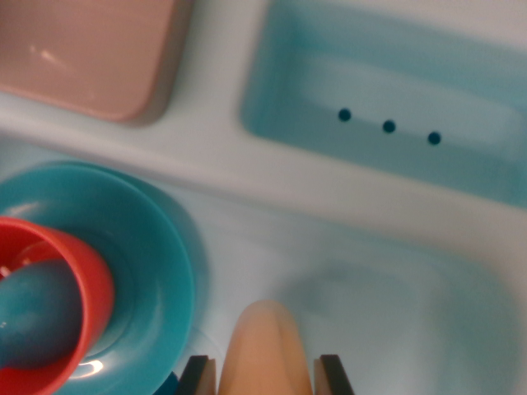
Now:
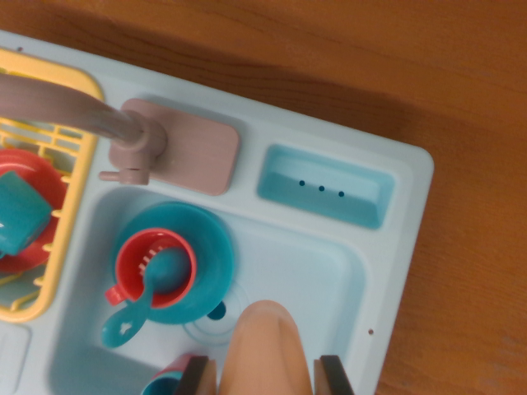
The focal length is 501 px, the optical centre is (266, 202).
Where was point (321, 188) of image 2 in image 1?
[389, 125]
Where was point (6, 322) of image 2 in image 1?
out of view
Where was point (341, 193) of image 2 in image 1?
[434, 137]
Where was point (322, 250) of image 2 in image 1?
[385, 264]
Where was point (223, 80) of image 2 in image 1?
out of view
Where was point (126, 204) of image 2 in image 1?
out of view
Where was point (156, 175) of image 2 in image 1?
out of view
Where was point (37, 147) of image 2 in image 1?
out of view
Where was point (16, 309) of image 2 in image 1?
out of view
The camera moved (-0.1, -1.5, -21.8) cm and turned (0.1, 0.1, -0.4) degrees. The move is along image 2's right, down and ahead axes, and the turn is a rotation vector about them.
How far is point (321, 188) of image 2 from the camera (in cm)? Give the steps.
Same point in image 1: (389, 125)
Lens distortion: small
Corrected for the turn = (389, 125) rotated by (-0.1, -0.1, 0.4) degrees = (389, 127)
Disparity in x = 389 - 321 = 68 px
Pixels from centre = 389 - 266 = 123 px
Depth = (focal length · move right - pixels from centre · move ahead) / disparity = (501 · (-0.1) - 123 · (-21.8)) / 68 = (-50.1 - (-2681.4)) / 68 = 2631.3 / 68 = 38.7 cm
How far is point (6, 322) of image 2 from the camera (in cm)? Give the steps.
Same point in image 1: out of view, so can't triangulate
Depth ≈ 36.4 cm
